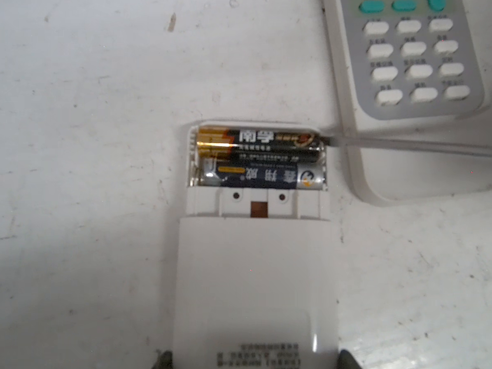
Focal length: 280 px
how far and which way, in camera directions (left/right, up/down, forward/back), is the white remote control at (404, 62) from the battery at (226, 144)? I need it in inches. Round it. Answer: 3in to the right, then 1in up, then 0in forward
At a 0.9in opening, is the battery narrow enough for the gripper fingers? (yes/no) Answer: yes
